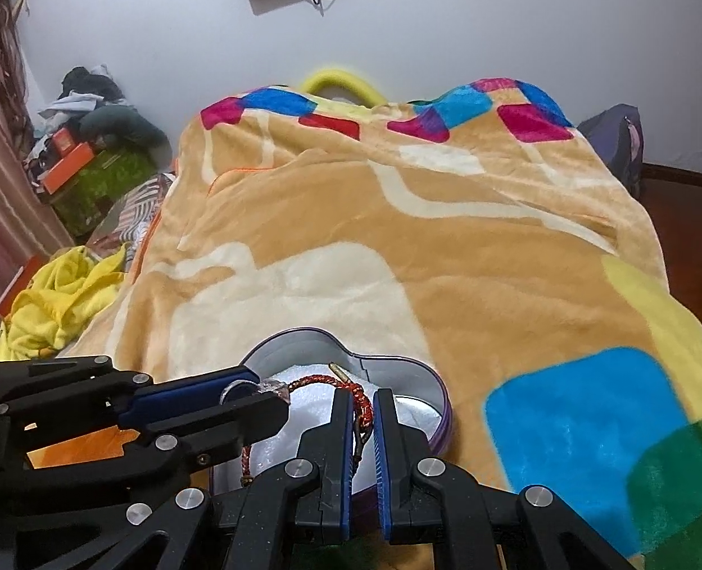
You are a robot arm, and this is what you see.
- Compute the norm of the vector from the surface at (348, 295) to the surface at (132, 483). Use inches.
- ~6.6 in
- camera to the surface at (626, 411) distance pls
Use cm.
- ~11.5 cm
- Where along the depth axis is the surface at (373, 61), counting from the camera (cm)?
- ~114.3 cm
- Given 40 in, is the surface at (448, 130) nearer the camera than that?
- yes
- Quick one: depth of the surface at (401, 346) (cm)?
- ~17.9 cm
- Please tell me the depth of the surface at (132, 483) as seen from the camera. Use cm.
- ~6.8 cm
